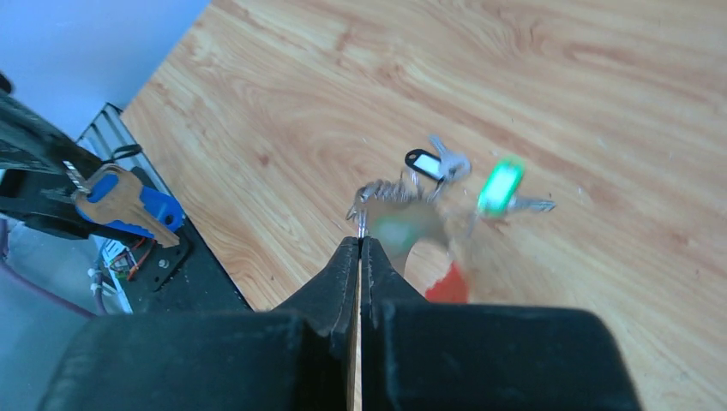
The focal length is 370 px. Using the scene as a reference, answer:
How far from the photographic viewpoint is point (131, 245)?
0.453 metres

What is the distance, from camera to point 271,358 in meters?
0.032

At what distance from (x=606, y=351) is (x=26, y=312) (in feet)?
2.380

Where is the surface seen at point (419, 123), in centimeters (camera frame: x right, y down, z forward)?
(5.6, -7.5, 34.5)

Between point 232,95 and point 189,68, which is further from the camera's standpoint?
point 189,68

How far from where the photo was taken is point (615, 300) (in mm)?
234

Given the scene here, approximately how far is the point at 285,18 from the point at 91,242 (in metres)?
0.415

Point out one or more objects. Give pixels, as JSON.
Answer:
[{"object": "blue key", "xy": [129, 201]}]

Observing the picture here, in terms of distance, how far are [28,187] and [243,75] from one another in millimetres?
268

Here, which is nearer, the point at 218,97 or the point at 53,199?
the point at 53,199

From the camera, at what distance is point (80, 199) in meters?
0.349

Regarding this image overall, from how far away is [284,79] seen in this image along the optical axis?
45.5cm

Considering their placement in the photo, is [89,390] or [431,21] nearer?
[89,390]

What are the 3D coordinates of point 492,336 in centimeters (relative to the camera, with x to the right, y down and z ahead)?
(1.2, 1.2, 3.2)

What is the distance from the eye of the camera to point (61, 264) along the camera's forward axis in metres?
0.534

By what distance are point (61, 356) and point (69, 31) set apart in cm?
46.8

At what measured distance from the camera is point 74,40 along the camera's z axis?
0.561m

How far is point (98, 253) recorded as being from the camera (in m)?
0.497
